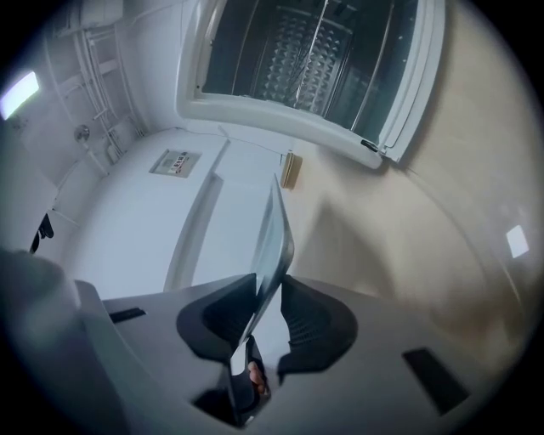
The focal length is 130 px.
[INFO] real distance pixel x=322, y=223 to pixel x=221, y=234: 1076 millimetres
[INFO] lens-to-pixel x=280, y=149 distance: 1666 millimetres
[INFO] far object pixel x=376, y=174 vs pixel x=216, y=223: Pixel x=216, y=223
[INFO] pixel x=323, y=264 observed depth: 246 millimetres
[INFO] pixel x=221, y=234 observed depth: 1171 millimetres
